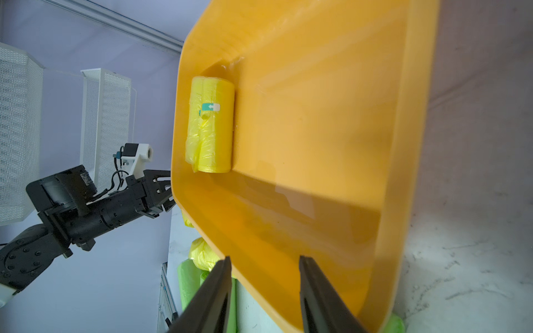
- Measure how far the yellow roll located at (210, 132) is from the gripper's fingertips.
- I'd put it at 21.9 cm.
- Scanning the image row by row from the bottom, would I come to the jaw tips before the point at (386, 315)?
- No.
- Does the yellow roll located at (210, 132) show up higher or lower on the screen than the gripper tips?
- The yellow roll located at (210, 132) is higher in the photo.
